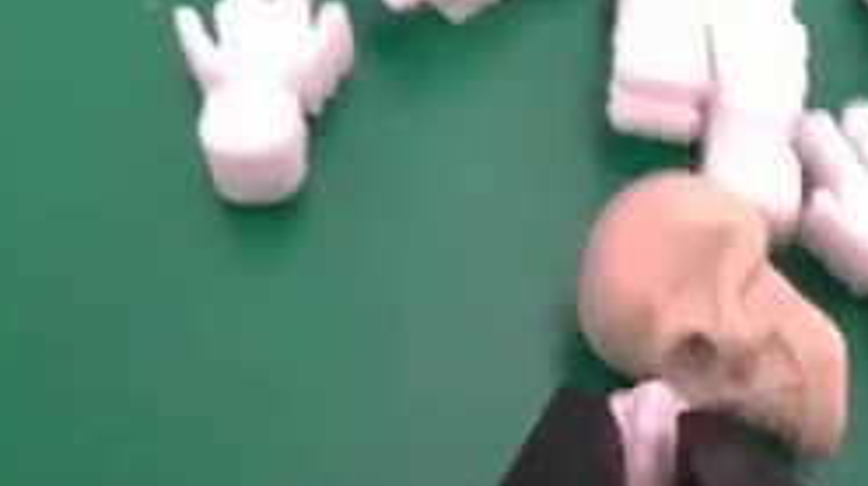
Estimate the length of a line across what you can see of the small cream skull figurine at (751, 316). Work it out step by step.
Actual size ≈ 2.9 cm
Endpoints: (588, 239), (844, 360)
Size in the image = √((844 − 588)² + (360 − 239)²) = 283 px
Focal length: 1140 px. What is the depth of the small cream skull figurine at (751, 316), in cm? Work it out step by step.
Depth = focal length × actual size ÷ size in the image = 1140 × 2.9 ÷ 283 = 11.7 cm
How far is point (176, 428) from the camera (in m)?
0.115
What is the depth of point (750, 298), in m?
0.114
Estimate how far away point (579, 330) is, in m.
0.125
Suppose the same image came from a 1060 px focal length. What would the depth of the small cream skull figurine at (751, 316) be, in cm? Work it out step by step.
Depth = focal length × actual size ÷ size in the image = 1060 × 2.9 ÷ 283 = 10.9 cm
